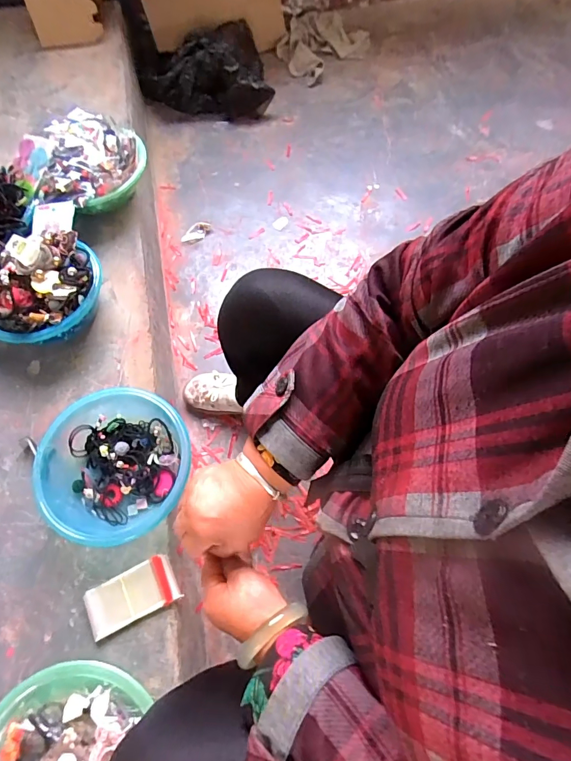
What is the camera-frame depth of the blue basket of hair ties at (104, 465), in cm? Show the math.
Edges: (109, 387), (109, 548)
Physical span across the view: about 24.7 cm
Apparent span = 548 - 387 = 161 px
Focal length: about 400 px
Distance = focal length * physical span / apparent span = 400 * 24.7 / 161 = 61.4 cm
